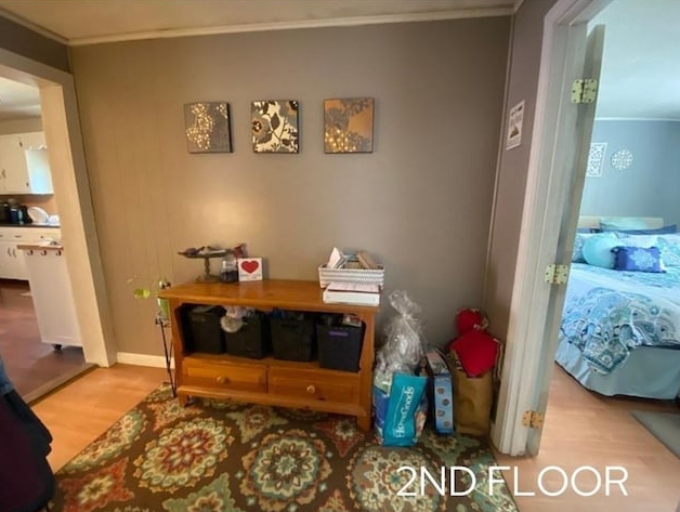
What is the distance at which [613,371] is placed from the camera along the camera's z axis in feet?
6.29

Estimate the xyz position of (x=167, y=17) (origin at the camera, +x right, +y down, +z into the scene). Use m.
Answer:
(-0.98, -1.35, 1.70)

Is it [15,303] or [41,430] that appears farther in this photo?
[15,303]

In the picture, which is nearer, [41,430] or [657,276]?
[41,430]

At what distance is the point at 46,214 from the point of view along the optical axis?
4.43 metres

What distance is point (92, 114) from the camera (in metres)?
2.02

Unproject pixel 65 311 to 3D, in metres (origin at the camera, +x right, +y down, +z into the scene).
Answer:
(-2.23, 0.45, 2.43)

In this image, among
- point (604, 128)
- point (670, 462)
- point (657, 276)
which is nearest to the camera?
point (670, 462)

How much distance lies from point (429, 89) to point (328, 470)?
2.07m

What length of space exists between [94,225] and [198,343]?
1230 millimetres

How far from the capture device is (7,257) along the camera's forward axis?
4.35 meters

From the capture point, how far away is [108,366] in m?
2.33

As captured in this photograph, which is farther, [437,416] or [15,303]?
[15,303]

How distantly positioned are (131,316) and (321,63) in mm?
2243

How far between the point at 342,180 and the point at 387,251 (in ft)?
1.73

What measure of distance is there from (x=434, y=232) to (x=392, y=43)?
109 centimetres

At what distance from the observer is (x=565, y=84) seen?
121cm

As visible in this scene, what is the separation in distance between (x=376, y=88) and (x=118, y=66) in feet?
5.48

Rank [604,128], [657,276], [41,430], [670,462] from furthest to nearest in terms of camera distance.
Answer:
[604,128]
[657,276]
[670,462]
[41,430]

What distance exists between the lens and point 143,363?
2.35 m

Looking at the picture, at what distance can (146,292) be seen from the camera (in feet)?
6.23

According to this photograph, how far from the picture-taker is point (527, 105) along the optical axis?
1.39 meters

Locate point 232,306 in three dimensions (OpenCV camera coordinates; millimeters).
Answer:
(-631, 299, 1755)
